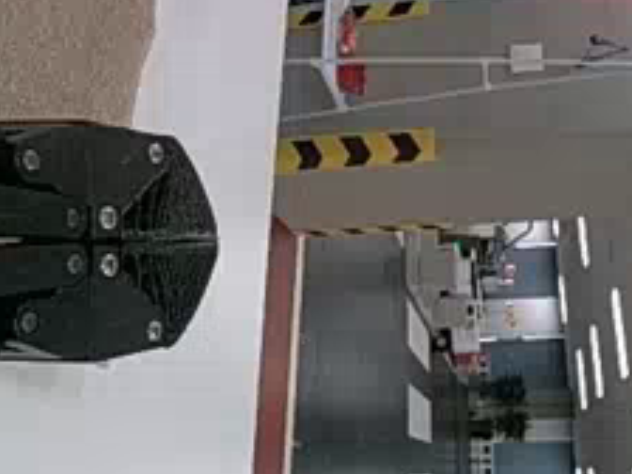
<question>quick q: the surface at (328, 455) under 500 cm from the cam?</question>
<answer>Yes.</answer>
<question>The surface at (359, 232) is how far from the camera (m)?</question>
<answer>3.057 m.</answer>
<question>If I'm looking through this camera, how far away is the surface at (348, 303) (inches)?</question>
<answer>168.4 in.</answer>
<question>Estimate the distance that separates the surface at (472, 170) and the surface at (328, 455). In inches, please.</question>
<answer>80.6 in.</answer>
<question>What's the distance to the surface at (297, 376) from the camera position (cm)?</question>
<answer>320.6 cm.</answer>
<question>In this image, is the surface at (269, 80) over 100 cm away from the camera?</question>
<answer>No.</answer>
